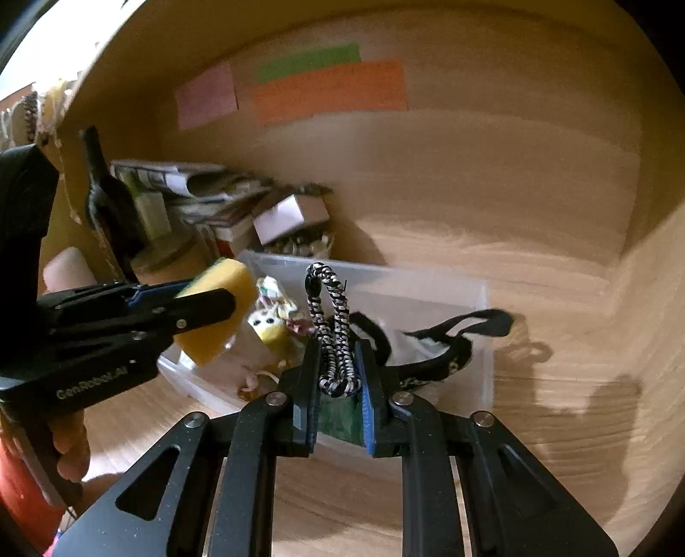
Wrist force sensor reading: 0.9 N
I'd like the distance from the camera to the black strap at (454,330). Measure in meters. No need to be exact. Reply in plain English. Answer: The black strap at (454,330) sits about 0.16 m away.
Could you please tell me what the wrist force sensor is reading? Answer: 0.9 N
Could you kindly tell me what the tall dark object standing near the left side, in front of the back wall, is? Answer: It is a dark bottle.
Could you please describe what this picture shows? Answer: Two black grippers are working at a clear plastic bin of assorted items in a wooden space, one at a braided black-and-white cord and the other holding a yellow object, with a bottle, papers and coloured notes behind.
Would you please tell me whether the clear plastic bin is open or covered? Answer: The clear plastic bin is open at the top.
